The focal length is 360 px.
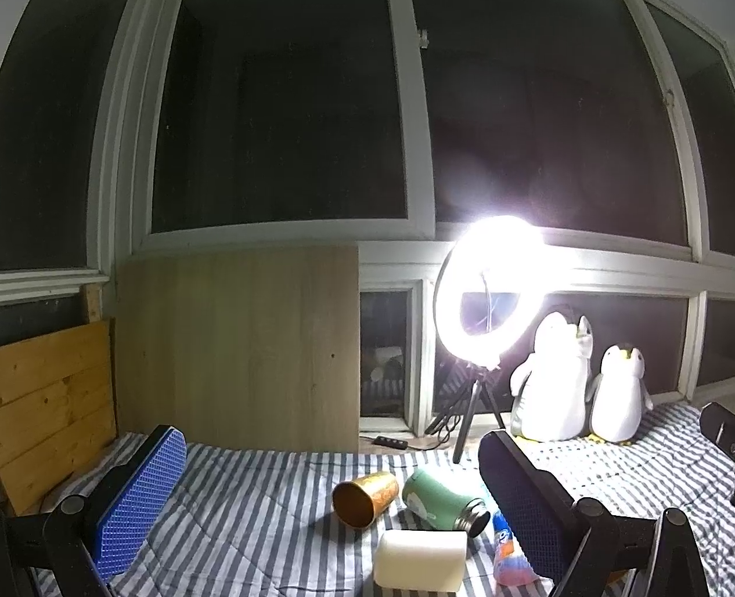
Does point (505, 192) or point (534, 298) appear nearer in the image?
point (534, 298)

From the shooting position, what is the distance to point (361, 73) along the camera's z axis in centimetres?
72.2

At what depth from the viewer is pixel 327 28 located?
2.340ft

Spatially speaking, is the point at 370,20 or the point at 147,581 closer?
the point at 147,581

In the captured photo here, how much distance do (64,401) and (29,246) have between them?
1.078ft

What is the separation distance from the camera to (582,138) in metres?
0.759

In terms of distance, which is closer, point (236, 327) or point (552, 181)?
point (236, 327)

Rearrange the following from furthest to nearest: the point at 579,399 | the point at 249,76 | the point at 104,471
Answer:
the point at 249,76
the point at 579,399
the point at 104,471

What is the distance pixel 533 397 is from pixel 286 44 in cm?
101.7

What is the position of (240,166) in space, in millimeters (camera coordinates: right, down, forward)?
(-282, -306, 742)

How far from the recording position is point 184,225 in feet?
2.458

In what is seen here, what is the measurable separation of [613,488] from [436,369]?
47.2cm

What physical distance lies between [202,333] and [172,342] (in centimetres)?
7.7

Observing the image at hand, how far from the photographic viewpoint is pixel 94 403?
0.586 meters

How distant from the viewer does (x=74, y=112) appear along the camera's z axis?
55.5cm

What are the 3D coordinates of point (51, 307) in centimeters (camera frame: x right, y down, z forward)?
(-66.7, 0.5, 54.2)

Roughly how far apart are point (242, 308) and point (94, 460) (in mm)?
465

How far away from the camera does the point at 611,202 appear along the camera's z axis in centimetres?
77.3

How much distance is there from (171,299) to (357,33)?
0.781 metres

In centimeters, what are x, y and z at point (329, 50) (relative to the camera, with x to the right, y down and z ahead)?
(-7.5, -61.1, 71.9)

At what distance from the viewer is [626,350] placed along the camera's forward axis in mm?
629

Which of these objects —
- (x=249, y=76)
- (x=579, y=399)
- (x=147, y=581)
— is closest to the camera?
(x=147, y=581)

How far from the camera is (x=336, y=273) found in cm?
69.5
